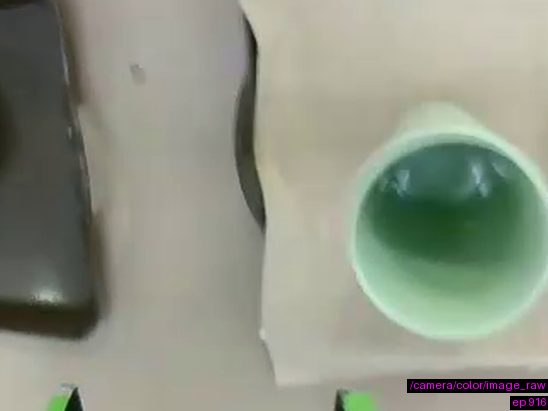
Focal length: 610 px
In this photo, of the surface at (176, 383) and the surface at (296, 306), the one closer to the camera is the surface at (296, 306).
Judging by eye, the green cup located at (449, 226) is 36.4 cm from the camera.
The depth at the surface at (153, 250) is 47.0 cm.
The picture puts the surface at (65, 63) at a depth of 41.2 cm.
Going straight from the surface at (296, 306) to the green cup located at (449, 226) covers 12.4 cm.
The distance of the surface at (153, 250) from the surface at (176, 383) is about 12.0 cm.
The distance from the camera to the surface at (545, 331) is 39.9 cm.
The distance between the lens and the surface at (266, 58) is 38.0 cm.
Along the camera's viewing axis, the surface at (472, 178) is 37.9 cm out.
